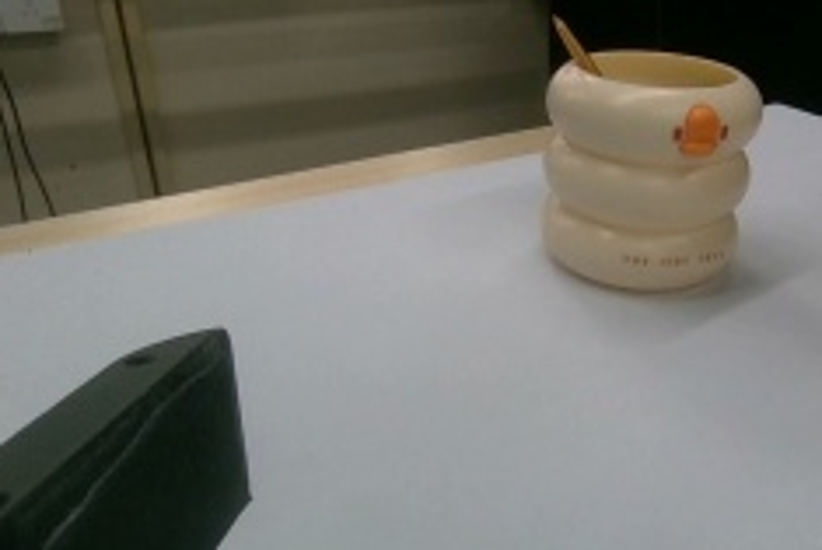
To fit around the cup, the fingers should spread 9.9 cm.
